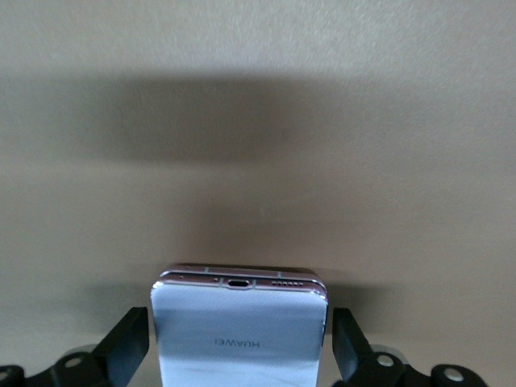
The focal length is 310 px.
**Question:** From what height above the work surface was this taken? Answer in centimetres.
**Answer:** 11 centimetres

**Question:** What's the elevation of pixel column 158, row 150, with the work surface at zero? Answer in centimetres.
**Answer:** 0 centimetres

